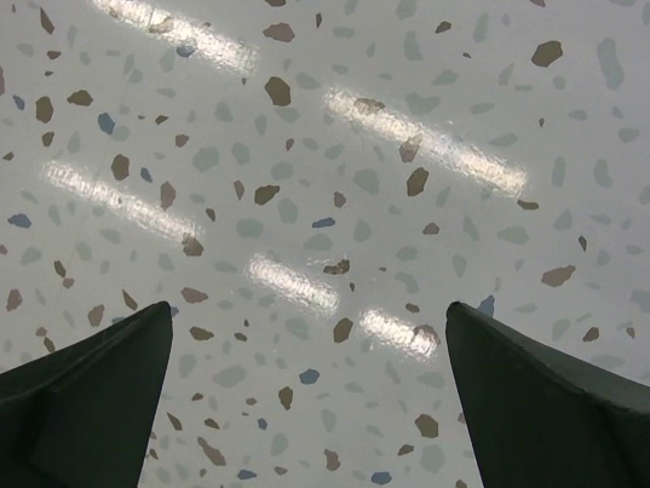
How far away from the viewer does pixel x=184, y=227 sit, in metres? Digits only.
0.351
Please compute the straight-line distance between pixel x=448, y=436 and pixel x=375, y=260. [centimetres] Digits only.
14.6
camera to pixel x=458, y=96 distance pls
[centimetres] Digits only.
31.6
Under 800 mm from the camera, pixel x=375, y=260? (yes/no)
Yes
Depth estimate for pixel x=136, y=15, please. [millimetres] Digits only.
328
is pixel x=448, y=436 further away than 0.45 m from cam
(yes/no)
No
